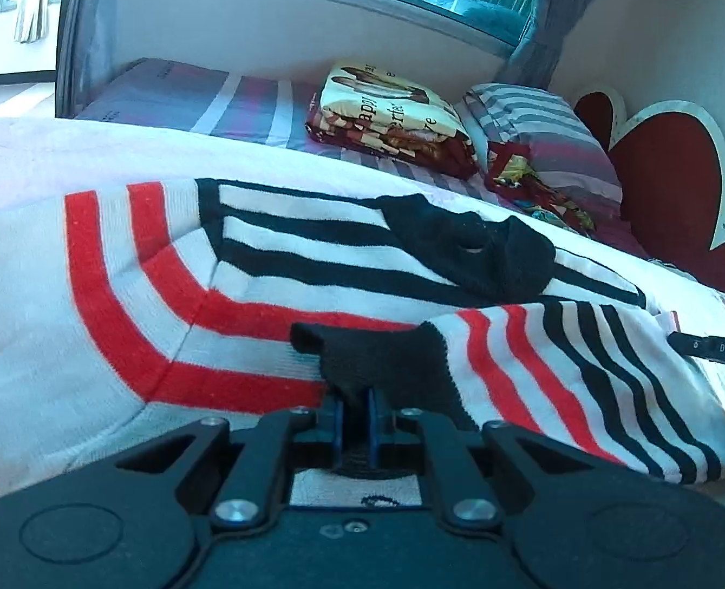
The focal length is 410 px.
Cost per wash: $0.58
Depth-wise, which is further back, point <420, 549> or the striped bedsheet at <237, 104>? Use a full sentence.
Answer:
In this photo, of point <420, 549> and the striped bedsheet at <237, 104>, the more distant one is the striped bedsheet at <237, 104>.
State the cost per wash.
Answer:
$0.58
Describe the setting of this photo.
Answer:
It looks like a bedroom, with a bed by a window.
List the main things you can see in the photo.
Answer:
A striped knit sweater, a white sheet, a folded printed blanket, a striped pillow, a red headboard, a curtain and a black gripper.
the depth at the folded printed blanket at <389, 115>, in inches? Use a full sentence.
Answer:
The folded printed blanket at <389, 115> has a depth from the camera of 39.1 in.
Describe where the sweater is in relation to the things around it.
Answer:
The sweater lies on the white sheet, with one cuff at the gripper's jaws.
